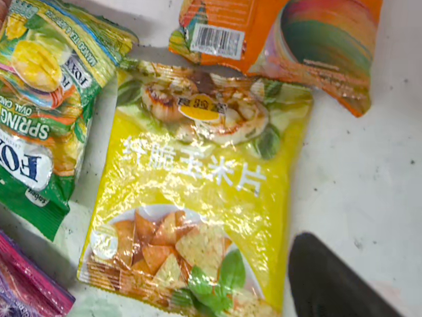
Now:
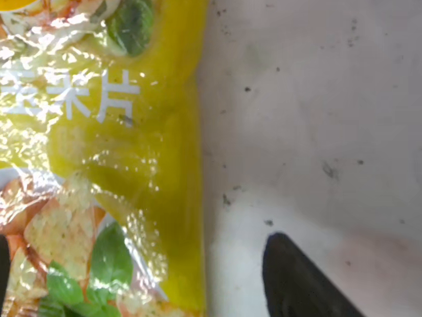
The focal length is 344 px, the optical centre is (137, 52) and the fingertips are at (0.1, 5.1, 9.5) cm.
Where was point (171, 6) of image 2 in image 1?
[289, 140]
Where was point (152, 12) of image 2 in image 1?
[279, 140]
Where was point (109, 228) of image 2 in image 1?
[233, 251]
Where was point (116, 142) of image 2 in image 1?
[245, 203]
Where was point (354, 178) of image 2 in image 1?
[370, 250]
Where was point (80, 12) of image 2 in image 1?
[241, 130]
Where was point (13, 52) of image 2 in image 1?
[194, 141]
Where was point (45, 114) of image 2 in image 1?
[202, 178]
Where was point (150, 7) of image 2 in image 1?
[279, 137]
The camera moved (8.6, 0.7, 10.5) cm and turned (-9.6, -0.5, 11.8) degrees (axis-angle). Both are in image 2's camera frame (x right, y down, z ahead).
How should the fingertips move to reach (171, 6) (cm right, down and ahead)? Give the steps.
Match in image 1: (289, 140)
Lens distortion: small
Corrected for the turn = (289, 140) rotated by (9.6, 0.5, -11.8) degrees = (298, 49)
Disparity in x = 298 - 171 = 127 px
Pixels from centre = 298 - 137 = 161 px
Depth = (focal length * move right - pixels from centre * move ahead) / disparity = (344 * 8.6 - 161 * 10.5) / 127 = (2958.4 - 1690.5) / 127 = 1267.9 / 127 = 10.0 cm
Right of the camera = (x - centre x) * depth / focal length = (171 - 137) * 10.0 / 344 = 1.0 cm
Down from the camera = (y - centre y) * depth / focal length = (6 - 52) * 10.0 / 344 = -1.3 cm
From the fingertips = (right, down, depth) - fingertips = (1.0, -1.3, 10.0) - (0.1, 5.1, 9.5) = (0.9, -6.4, 0.5) cm
Is that point where the fingertips would close? no
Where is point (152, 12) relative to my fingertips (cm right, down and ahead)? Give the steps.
Match in image 1: (279, 140)
Lens distortion: small
Corrected for the turn = (279, 140) rotated by (9.6, 0.5, -11.8) degrees = (288, 51)
Disparity in x = 288 - 152 = 136 px
Pixels from centre = 288 - 137 = 151 px
Depth = (focal length * move right - pixels from centre * move ahead) / disparity = (344 * 8.6 - 151 * 10.5) / 136 = (2958.4 - 1585.5) / 136 = 1372.9 / 136 = 10.1 cm
Right of the camera = (x - centre x) * depth / focal length = (152 - 137) * 10.1 / 344 = 0.4 cm
Down from the camera = (y - centre y) * depth / focal length = (12 - 52) * 10.1 / 344 = -1.2 cm
From the fingertips = (right, down, depth) - fingertips = (0.4, -1.2, 10.1) - (0.1, 5.1, 9.5) = (0.3, -6.3, 0.6) cm
Is that point where the fingertips would close? no
